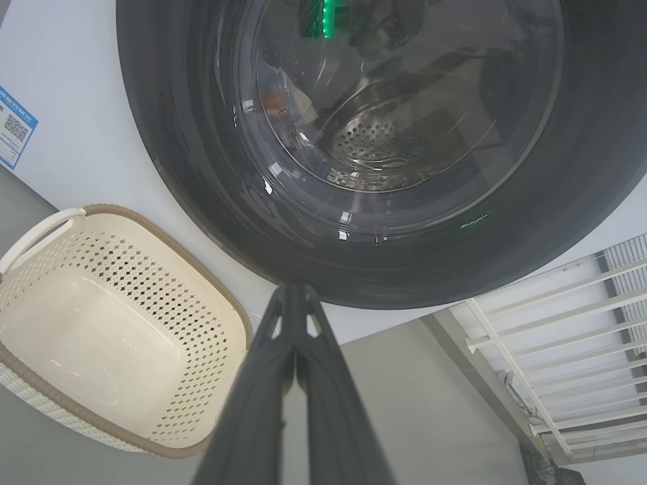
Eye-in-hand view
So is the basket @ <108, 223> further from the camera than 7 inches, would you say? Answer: yes
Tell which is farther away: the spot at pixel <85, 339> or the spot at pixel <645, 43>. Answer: the spot at pixel <85, 339>
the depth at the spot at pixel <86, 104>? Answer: 13.3 inches
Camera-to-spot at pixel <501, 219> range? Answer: 13.2 inches
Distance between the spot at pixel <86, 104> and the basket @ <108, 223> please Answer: 5.5 inches
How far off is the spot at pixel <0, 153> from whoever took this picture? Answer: 15.4 inches
